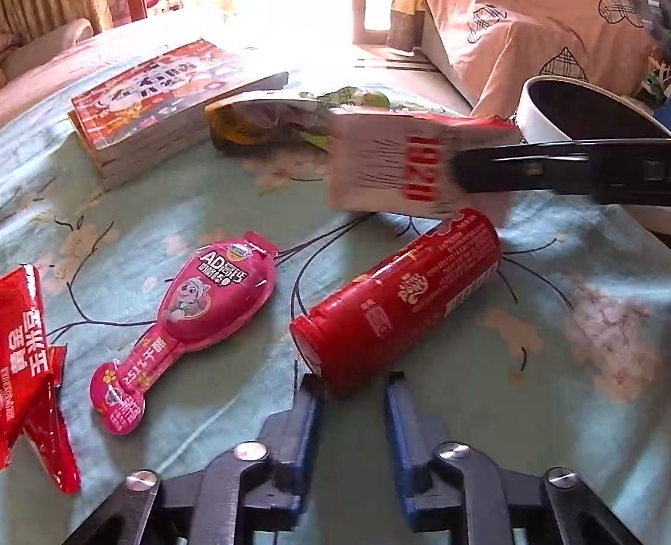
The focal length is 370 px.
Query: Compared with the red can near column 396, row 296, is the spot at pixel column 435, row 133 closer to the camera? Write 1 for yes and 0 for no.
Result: 0
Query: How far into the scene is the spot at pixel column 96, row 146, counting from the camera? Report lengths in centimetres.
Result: ~19.6 centimetres
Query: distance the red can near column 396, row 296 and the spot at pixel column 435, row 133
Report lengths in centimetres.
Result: ~7.3 centimetres
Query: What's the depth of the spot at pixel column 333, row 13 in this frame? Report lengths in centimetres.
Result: ~235.5 centimetres
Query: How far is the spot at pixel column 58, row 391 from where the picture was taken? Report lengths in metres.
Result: ~0.125 metres
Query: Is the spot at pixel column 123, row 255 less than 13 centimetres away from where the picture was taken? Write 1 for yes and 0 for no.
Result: 0
